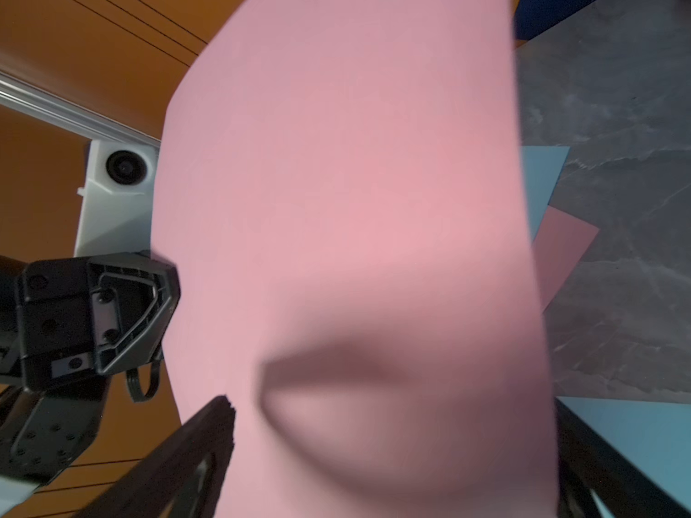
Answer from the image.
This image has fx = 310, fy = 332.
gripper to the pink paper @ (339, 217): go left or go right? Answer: left
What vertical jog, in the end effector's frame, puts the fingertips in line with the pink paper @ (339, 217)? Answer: 6.0 cm up
